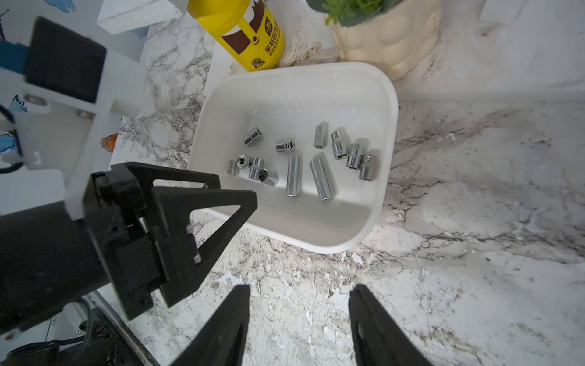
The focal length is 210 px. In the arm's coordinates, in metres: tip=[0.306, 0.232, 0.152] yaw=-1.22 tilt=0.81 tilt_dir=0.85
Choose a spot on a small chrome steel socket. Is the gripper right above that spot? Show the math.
Small chrome steel socket: at (324, 189)
Going straight down, the gripper lands at: (355, 261)
Gap right in the image ≈ -0.029 m
Gap up in the image ≈ 0.075 m
Image right, in the arm's axes = (cos(yaw), sin(yaw)) = (cos(-1.22), sin(-1.22)) = (0.344, -0.939)
Image up, in the arm's axes = (-sin(yaw), cos(yaw)) = (0.939, 0.344)
Move = gap right × image right + gap up × image up = -0.029 × (0.344, -0.939) + 0.075 × (0.939, 0.344) = (0.060, 0.053) m
Goal = tip + move = (0.306, 0.232) + (0.060, 0.053) = (0.366, 0.285) m
Length of the move = √(0.060² + 0.053²) = 0.080 m
Lined up (within 0.02 m)? 0.080 ≥ 0.02, so no
